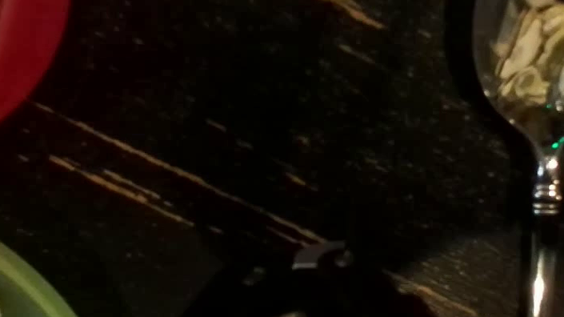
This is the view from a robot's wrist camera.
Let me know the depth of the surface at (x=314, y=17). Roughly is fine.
approx. 6 inches
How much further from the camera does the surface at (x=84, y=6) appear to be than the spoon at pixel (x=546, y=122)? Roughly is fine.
approx. 1 inch
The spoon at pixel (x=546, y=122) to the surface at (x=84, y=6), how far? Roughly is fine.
approx. 5 inches
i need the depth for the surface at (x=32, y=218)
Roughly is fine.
approx. 7 inches
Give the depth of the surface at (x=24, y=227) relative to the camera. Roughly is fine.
approx. 7 inches
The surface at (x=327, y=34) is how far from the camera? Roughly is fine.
approx. 6 inches
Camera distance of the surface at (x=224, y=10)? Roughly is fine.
approx. 7 inches
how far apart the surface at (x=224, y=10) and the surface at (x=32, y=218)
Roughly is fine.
approx. 3 inches
